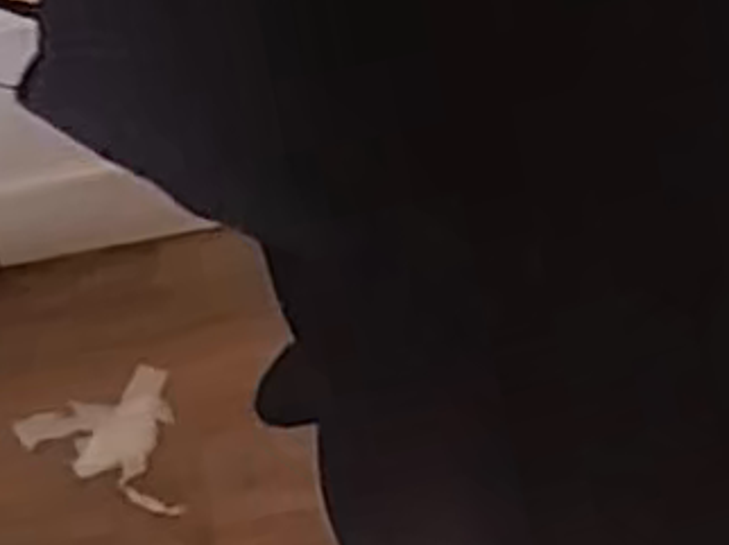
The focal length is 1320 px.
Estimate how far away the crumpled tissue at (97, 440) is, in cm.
111.2
